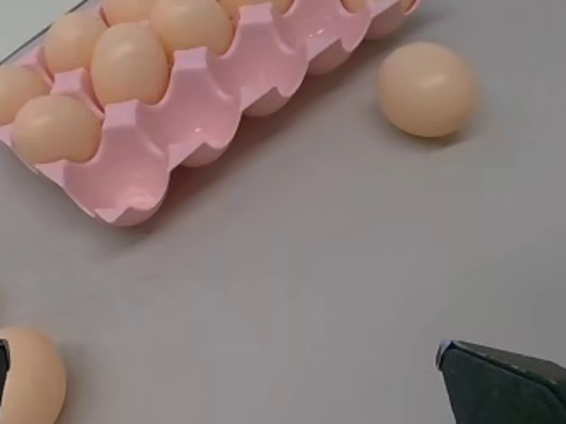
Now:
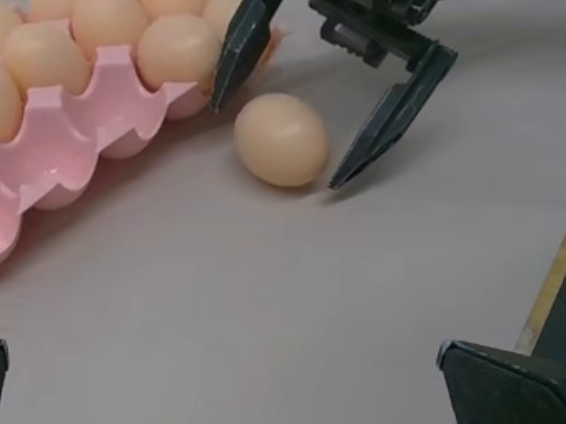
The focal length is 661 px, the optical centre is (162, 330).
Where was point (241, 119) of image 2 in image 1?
[384, 70]
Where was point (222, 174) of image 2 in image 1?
[363, 127]
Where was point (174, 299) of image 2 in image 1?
[314, 251]
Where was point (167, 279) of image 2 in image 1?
[307, 232]
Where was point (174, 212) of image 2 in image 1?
[314, 167]
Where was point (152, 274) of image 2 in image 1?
[293, 227]
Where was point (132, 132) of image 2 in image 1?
[273, 90]
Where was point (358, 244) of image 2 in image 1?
[503, 195]
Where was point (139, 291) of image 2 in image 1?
[280, 243]
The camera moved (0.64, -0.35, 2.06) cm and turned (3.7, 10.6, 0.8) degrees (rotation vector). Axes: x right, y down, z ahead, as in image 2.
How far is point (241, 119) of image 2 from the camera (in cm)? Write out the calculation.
Same point in image 1: (384, 70)
Lens distortion: small
Without the rotation = (384, 70) rotated by (-3.7, -10.6, -0.8) degrees = (248, 126)
Parallax in x = 248 - 241 = 7 px, too small to triangulate
Depth by eye: about 30.0 cm
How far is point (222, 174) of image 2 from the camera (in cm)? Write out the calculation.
Same point in image 1: (363, 127)
Lens distortion: small
Without the rotation = (363, 127) rotated by (-3.7, -10.6, -0.8) degrees = (230, 178)
Parallax in x = 230 - 222 = 8 px, too small to triangulate
Depth by eye: about 31.4 cm
